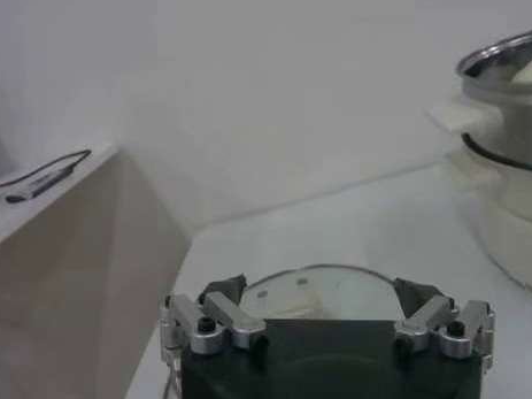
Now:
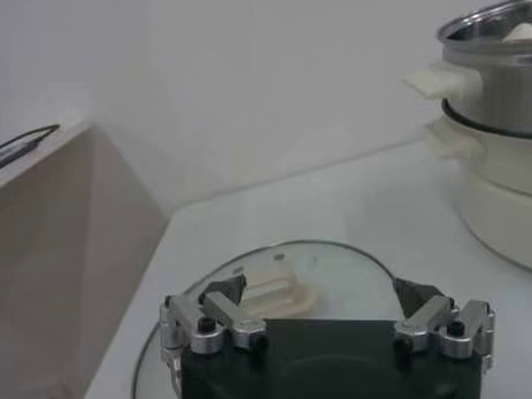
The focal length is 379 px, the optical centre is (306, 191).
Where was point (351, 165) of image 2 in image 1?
[369, 188]
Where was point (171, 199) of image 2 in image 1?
[194, 220]
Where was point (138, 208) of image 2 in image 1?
[162, 229]
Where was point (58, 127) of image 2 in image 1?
[89, 152]
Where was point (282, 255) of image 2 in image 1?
[304, 280]
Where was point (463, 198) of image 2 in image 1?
[483, 225]
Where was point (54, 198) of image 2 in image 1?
[82, 219]
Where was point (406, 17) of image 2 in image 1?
[423, 46]
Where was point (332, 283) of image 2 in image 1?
[355, 308]
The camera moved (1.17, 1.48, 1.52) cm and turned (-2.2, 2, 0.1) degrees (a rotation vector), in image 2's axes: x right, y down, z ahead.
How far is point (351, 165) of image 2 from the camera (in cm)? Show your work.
Match in image 1: (369, 188)
Lens distortion: small
Without the rotation = (369, 188) rotated by (2.2, -2, -0.1) degrees = (356, 173)
Shift in y = 173 - 165 = 8 px, too small to triangulate
Depth by eye ≈ 68.1 cm
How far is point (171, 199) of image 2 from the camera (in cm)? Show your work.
Match in image 1: (194, 220)
Lens distortion: small
Without the rotation = (194, 220) rotated by (2.2, -2, -0.1) degrees = (180, 206)
Shift in x = 180 - 171 = 9 px, too small to triangulate
Depth by eye ≈ 72.7 cm
